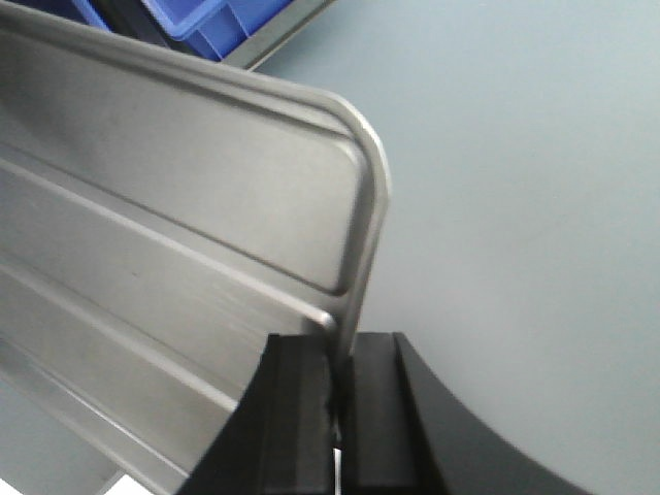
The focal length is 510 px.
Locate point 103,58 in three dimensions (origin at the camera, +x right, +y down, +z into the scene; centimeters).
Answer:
(-5.7, -4.4, 13.0)

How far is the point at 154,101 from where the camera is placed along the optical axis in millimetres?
123

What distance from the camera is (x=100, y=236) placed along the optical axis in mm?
144

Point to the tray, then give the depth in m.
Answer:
(156, 207), 0.128 m

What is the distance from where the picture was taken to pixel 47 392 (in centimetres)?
20.6

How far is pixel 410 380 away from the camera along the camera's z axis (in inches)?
3.64

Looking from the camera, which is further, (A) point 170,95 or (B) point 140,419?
(B) point 140,419

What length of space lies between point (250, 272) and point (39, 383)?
141mm

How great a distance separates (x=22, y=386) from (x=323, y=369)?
7.01 inches

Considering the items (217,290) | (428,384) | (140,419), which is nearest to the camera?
(428,384)

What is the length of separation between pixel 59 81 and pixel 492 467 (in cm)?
13.7

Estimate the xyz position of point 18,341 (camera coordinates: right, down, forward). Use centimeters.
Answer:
(-12.5, 4.5, 20.7)

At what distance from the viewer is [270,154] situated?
11.0 cm

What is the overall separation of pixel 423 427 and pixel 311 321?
0.140 feet

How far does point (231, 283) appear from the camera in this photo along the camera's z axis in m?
0.123

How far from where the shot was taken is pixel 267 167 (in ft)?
0.363

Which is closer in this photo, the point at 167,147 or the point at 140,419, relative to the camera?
the point at 167,147

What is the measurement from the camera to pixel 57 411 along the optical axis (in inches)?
7.95
